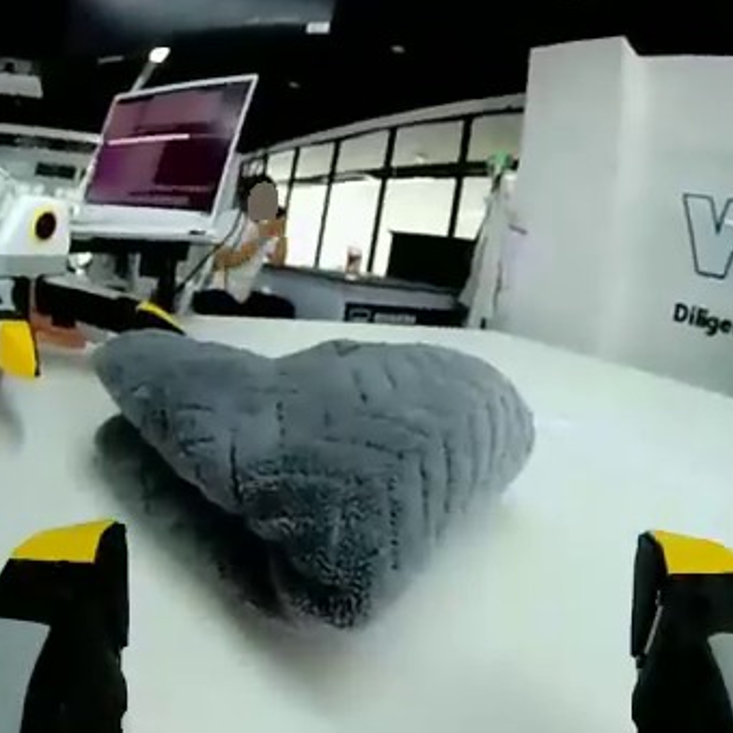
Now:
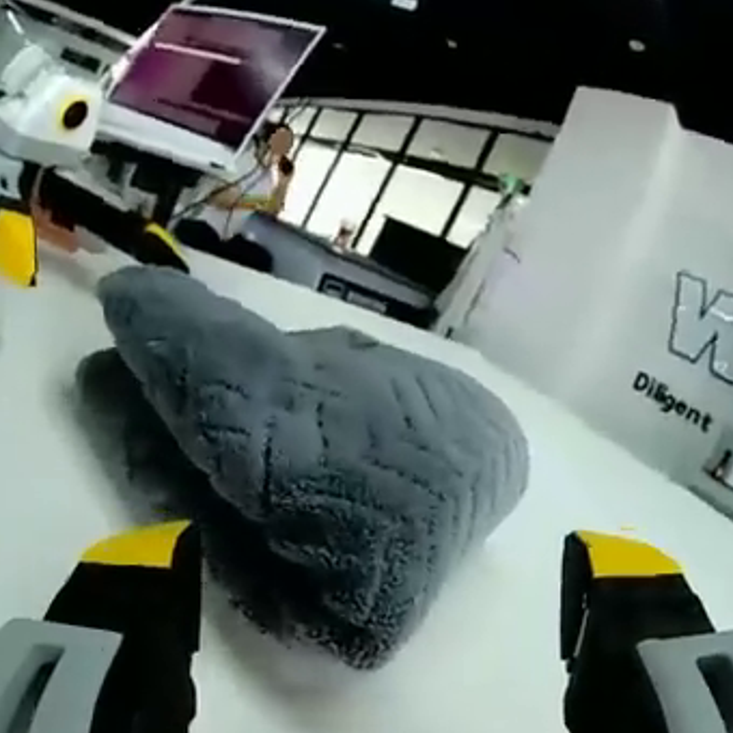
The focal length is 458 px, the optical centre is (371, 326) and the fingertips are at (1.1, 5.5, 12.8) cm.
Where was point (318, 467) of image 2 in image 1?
[274, 452]
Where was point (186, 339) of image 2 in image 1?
[163, 380]
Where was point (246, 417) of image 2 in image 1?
[213, 427]
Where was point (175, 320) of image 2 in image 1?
[152, 368]
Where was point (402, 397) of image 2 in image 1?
[360, 379]
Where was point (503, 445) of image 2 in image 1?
[485, 401]
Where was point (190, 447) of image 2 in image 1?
[177, 465]
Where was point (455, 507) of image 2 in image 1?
[423, 464]
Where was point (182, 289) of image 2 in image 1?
[160, 344]
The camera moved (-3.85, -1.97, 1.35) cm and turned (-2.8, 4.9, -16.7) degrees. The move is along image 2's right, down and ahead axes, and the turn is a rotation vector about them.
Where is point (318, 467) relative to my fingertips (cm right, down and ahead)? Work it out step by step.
Match in image 1: (274, 452)
Lens distortion: small
With the camera's turn undone = (274, 452) rotated by (2.8, -4.9, 16.7) degrees = (204, 392)
Parallax in x = 204 - 318 = -114 px
Pixels from centre = 204 - 371 = -167 px
Depth = (focal length * move right - pixels from centre * move ahead) / parallax = (458 * (-3.85) - (-167) * 1.35) / (-114) = (-1763.3 - (-225.45)) / (-114) = -1537.85 / (-114) = 13.5 cm
Right of the camera = (x - centre x) * depth / focal length = (318 - 371) * 13.5 / 458 = -1.6 cm
Down from the camera = (y - centre y) * depth / focal length = (467 - 326) * 13.5 / 458 = 4.2 cm
From the fingertips = (right, down, depth) - fingertips = (-1.6, 4.2, 13.5) - (1.1, 5.5, 12.8) = (-2.7, -1.3, 0.7) cm
Between the fingers? maybe
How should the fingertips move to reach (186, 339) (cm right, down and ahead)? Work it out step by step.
Match in image 1: (163, 380)
Lens distortion: too large to triangulate
Depth ≈ 16.0 cm
Right of the camera ≈ -6.9 cm
Down from the camera ≈ 0.5 cm
From the fingertips = (right, down, depth) - fingertips = (-6.9, 0.5, 16.0) - (1.1, 5.5, 12.8) = (-8.0, -5.0, 3.2) cm
Between the fingers? no
